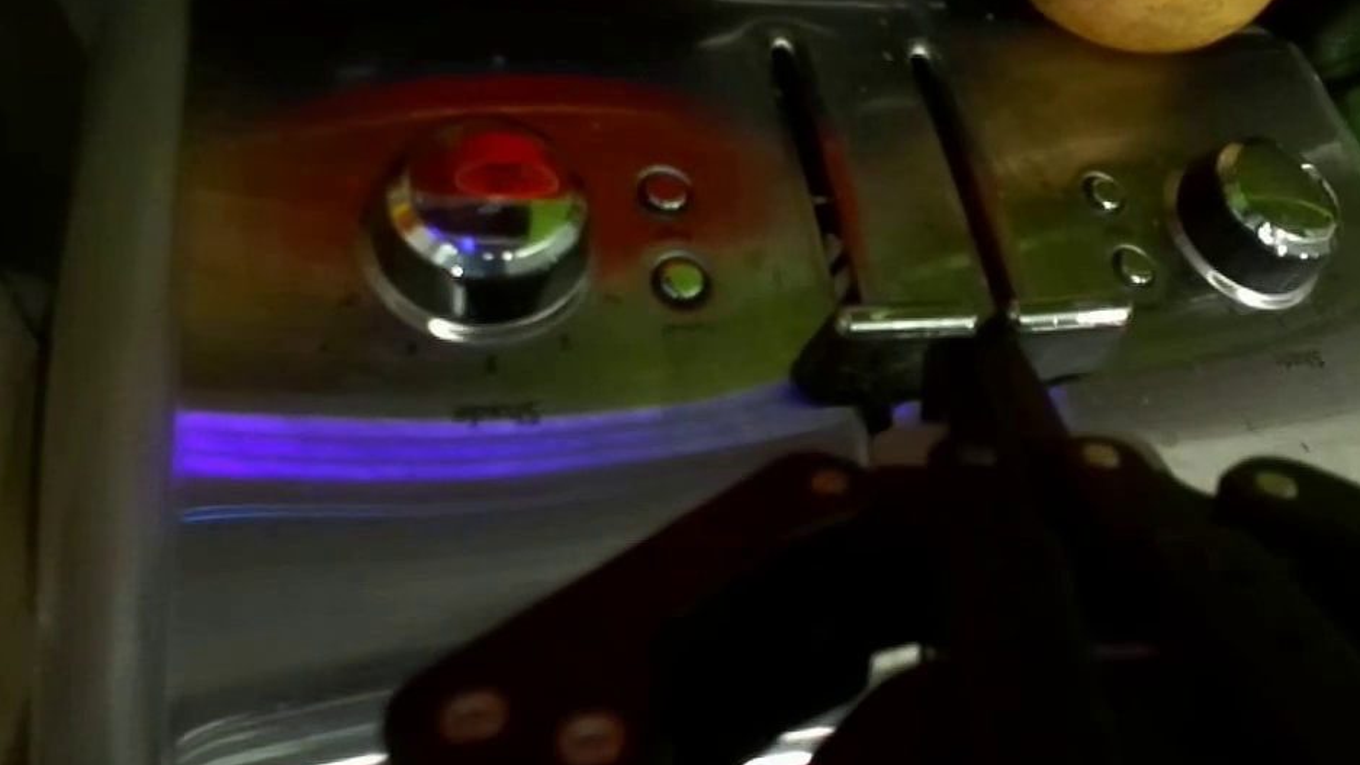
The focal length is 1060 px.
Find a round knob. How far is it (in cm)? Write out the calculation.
Location: (1256, 203)
Opposite edges: (1181, 178), (1322, 261)
Size in pixels = √((1322 - 1181)² + (261 - 178)²) = 164 px
Physical size ≈ 3.3 cm
Depth = focal length · physical size / size in pixels = 1060 · 3.3 / 164 = 21.3 cm
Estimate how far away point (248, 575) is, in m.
0.151
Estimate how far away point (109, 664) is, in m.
0.145
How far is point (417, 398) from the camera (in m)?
0.166
